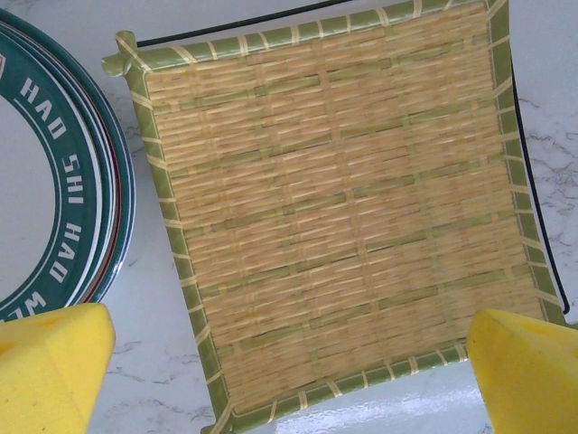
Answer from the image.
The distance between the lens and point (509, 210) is 21 centimeters.
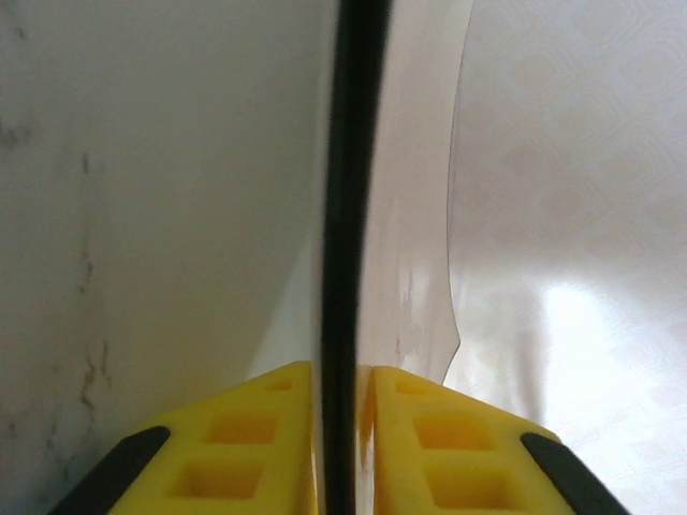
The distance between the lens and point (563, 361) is 38 centimeters.
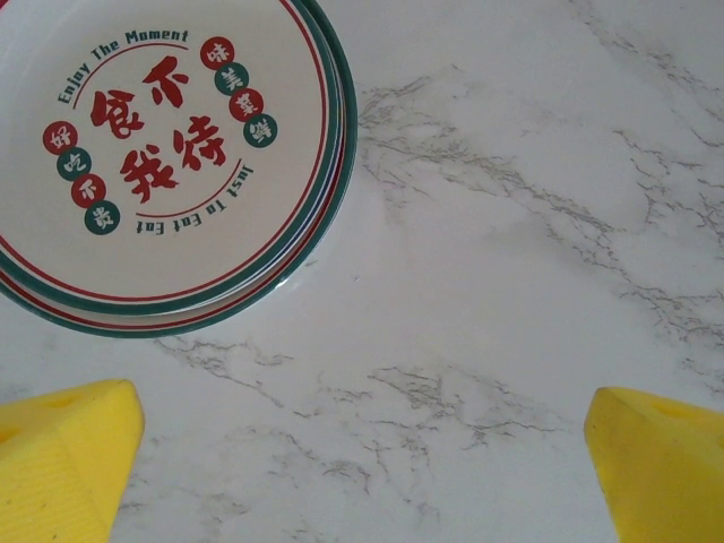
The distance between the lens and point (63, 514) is 7 centimeters.
